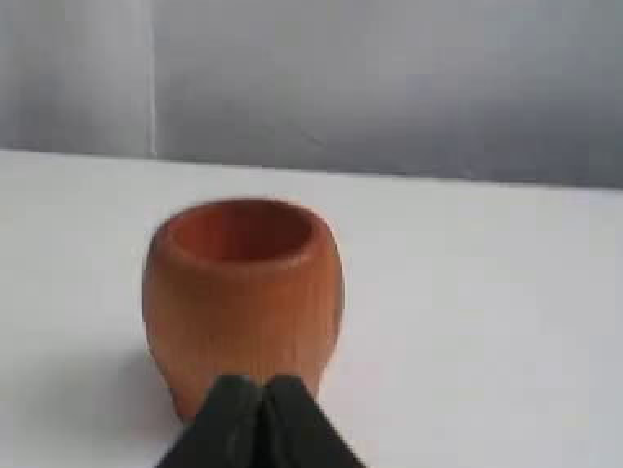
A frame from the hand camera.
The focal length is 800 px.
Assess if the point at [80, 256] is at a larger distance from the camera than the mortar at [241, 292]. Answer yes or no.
yes
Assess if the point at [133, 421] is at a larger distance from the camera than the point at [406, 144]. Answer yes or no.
no
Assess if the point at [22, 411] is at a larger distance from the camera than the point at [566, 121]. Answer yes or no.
no
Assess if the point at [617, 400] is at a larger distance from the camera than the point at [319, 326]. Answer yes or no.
yes
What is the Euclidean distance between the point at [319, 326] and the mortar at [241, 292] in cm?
5.1 centimetres
